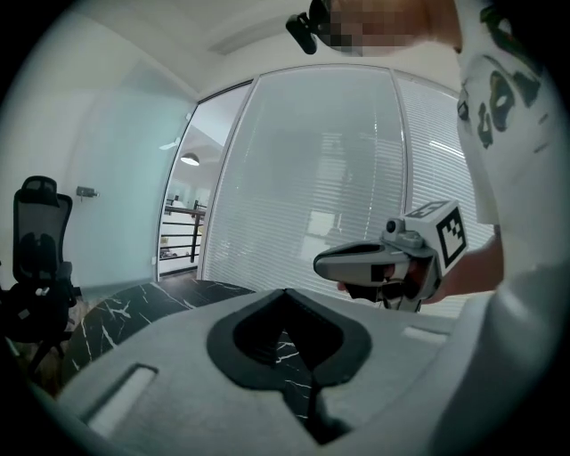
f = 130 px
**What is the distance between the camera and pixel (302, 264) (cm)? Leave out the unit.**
65.3

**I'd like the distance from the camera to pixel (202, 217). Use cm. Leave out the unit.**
214.5

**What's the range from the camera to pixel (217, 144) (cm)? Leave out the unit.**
202.9

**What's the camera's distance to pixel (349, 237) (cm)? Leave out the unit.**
58.7

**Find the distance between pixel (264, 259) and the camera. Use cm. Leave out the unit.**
72.4

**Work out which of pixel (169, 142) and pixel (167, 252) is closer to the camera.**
pixel (169, 142)

